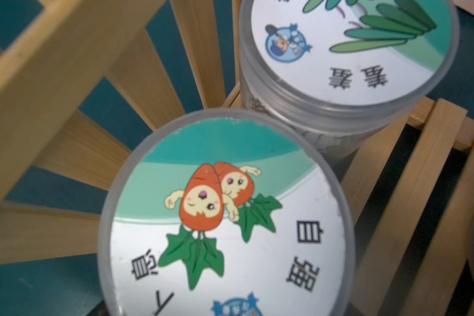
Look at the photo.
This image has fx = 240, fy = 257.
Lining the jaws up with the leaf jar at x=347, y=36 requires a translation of 47 millimetres right and 90 millimetres up.
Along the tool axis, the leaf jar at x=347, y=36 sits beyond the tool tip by 39 millimetres.
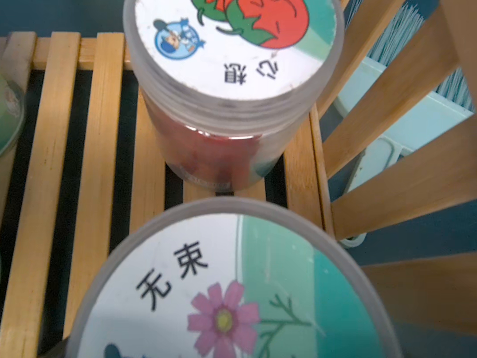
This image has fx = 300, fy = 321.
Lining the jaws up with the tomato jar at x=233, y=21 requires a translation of 6 millimetres right and 89 millimetres up.
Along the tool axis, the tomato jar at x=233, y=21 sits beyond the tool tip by 62 millimetres.
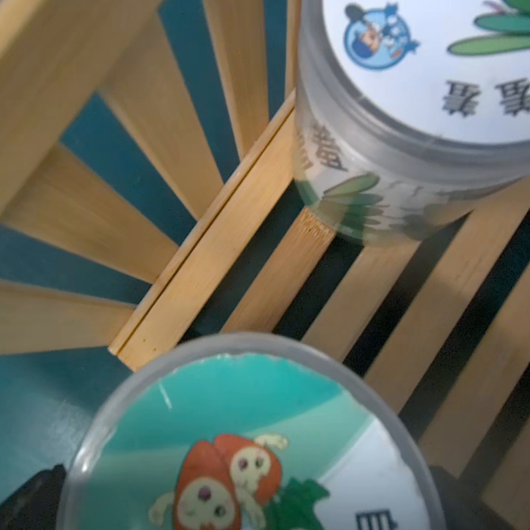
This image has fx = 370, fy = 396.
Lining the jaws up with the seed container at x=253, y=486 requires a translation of 4 millimetres right and 22 millimetres up.
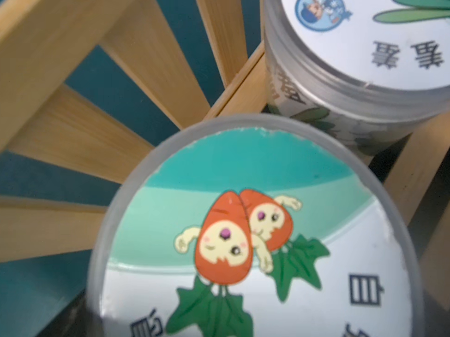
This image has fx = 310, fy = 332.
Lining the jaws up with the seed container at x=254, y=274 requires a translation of 4 millimetres right and 24 millimetres up.
